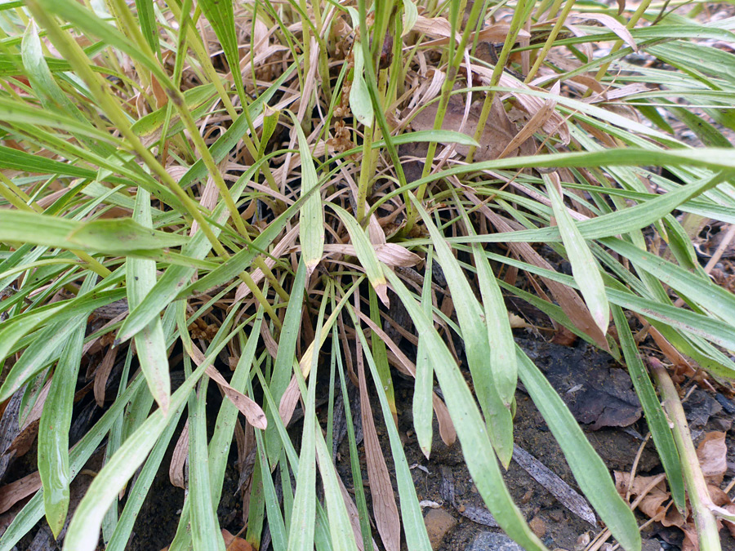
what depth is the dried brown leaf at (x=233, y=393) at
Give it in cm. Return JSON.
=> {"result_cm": 21.0}
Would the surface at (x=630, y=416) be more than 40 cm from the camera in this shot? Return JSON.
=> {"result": false}
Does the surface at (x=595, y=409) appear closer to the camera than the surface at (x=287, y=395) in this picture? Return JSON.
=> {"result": false}
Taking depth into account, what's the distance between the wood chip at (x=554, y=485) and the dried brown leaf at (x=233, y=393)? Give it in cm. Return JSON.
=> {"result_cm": 16.4}
